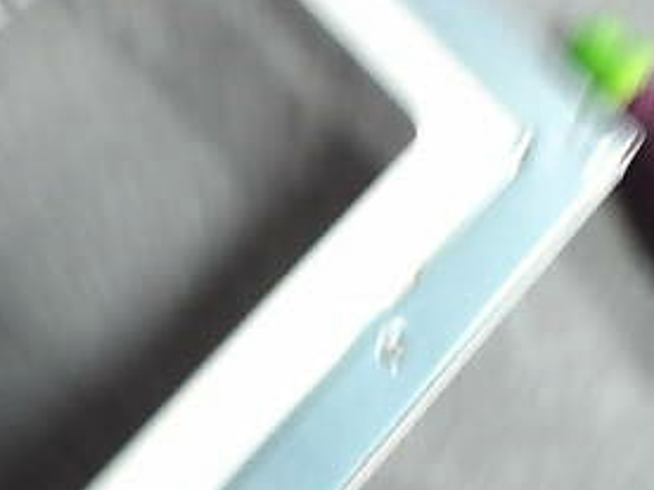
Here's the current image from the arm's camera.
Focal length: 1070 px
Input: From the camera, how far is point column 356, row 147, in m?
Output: 0.308 m from the camera.
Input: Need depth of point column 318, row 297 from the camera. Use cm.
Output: It's roughly 25.0 cm from the lens.
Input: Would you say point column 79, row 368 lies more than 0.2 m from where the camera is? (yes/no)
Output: Yes.
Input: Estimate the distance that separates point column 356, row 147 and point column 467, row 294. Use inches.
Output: 2.7 in or so.
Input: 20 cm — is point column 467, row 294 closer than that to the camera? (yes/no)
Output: No.
